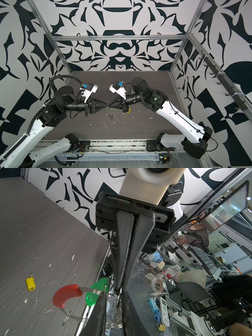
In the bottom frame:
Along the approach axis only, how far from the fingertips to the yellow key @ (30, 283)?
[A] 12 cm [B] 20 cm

B

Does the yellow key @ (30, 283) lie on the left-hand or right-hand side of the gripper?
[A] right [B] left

B

